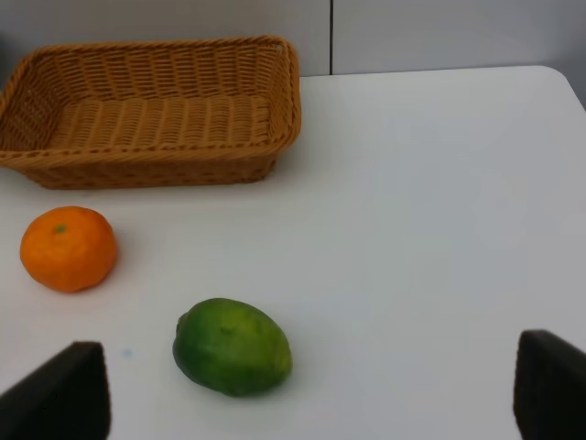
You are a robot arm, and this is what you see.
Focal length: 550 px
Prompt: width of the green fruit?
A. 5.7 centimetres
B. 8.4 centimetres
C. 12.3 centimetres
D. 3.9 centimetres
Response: B. 8.4 centimetres

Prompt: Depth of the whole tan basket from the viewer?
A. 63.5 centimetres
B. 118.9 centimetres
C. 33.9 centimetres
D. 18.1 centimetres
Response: A. 63.5 centimetres

